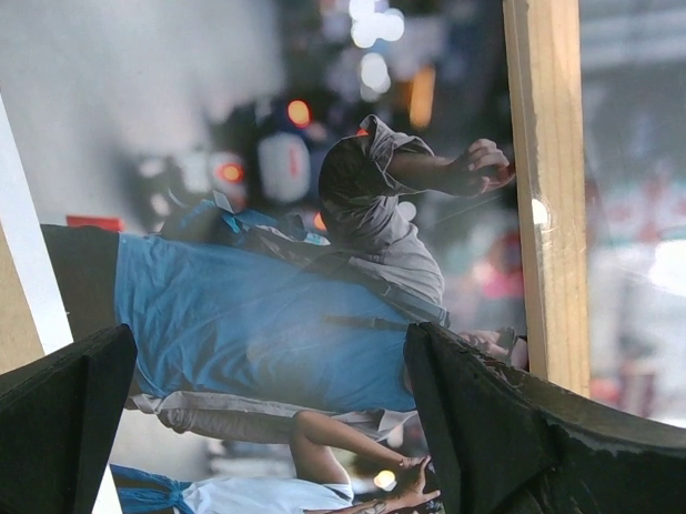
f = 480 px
Report the depth value at the wooden strip seen at (540, 3).
Options: 0.074 m | 0.142 m
0.142 m
Is the wooden strip seen at (540, 3) found on the right side of the jaws from the camera's view?
Options: Yes | No
Yes
